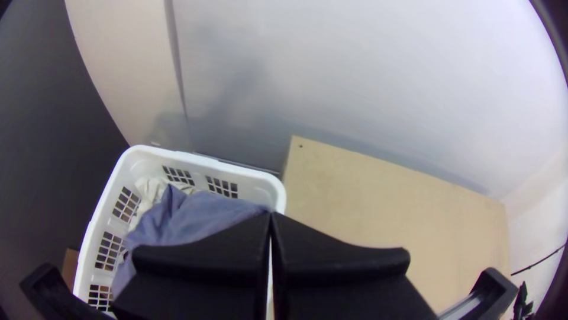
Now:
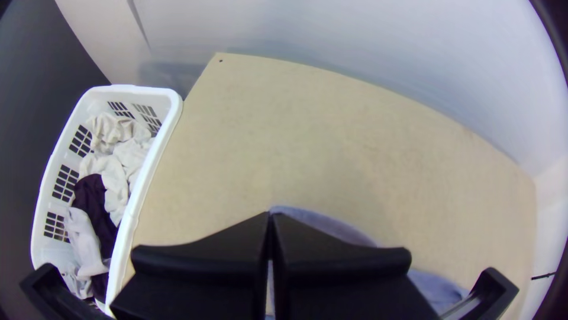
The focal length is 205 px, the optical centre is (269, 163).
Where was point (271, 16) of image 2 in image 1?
[330, 103]
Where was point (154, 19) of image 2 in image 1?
[202, 75]
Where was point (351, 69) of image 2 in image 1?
[377, 146]
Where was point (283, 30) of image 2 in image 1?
[335, 115]
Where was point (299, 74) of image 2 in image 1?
[360, 163]
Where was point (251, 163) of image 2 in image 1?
[350, 236]
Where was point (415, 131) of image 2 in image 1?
[426, 196]
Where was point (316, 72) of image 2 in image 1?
[369, 159]
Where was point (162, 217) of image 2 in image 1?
hidden
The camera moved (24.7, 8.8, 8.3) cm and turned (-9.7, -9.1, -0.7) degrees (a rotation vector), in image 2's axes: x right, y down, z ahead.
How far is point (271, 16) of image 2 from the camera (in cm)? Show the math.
Match in image 1: (330, 103)
Lens distortion: too large to triangulate
Estimated depth ≈ 38.0 cm
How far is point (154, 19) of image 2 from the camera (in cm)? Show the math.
Match in image 1: (202, 75)
Lens distortion: too large to triangulate
Estimated depth ≈ 44.2 cm
